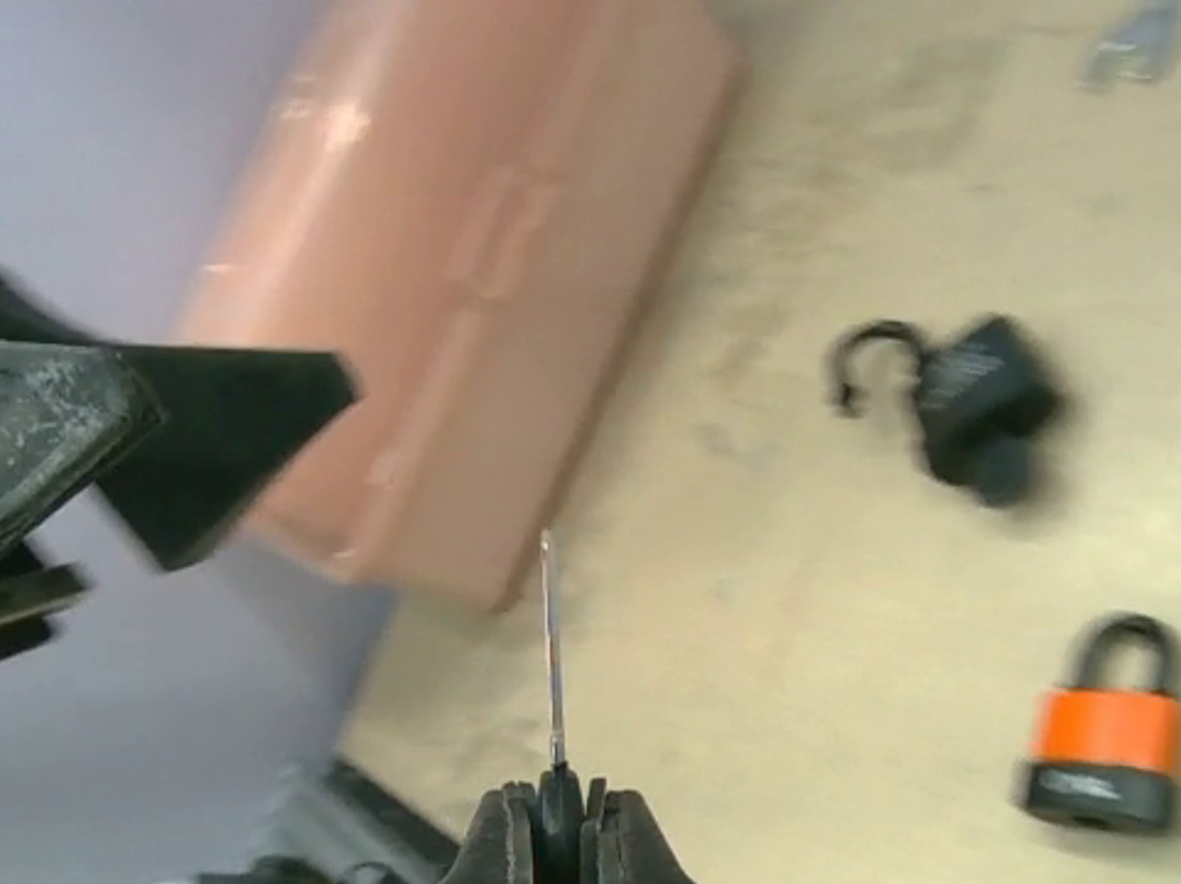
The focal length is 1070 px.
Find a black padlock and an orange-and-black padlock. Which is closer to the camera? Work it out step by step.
Black padlock: pixel (983, 399), depth: about 40.8 cm
Orange-and-black padlock: pixel (1106, 762), depth: about 33.0 cm
Comparison: 33.0 < 40.8
Closer: orange-and-black padlock
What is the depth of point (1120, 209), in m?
0.42
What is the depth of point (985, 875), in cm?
37.1
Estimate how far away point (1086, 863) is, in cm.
34.6
